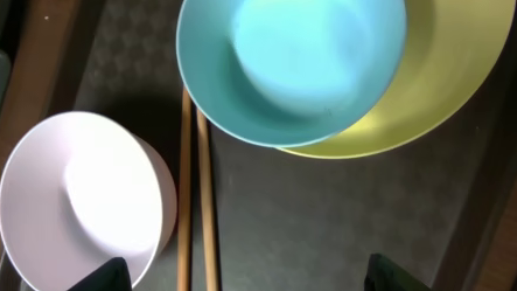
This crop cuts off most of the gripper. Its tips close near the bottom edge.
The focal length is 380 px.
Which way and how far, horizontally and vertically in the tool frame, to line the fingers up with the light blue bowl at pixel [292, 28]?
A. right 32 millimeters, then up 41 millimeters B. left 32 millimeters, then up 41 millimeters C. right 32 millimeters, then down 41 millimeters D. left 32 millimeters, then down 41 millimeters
A. right 32 millimeters, then up 41 millimeters
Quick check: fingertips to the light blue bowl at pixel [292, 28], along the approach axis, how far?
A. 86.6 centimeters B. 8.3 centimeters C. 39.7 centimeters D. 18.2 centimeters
D. 18.2 centimeters
